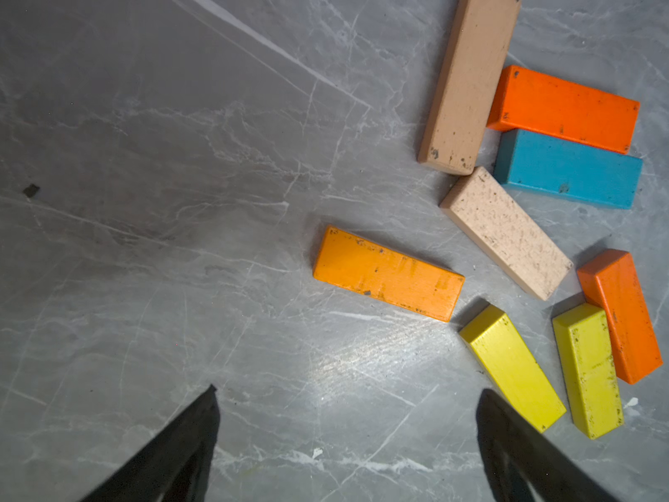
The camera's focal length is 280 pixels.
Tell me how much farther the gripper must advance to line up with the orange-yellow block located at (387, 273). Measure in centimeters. 7.2 cm
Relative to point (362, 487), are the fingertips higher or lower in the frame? higher
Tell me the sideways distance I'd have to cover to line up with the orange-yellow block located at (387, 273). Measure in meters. 0.021 m right
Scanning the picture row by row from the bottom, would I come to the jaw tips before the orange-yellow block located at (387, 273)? yes
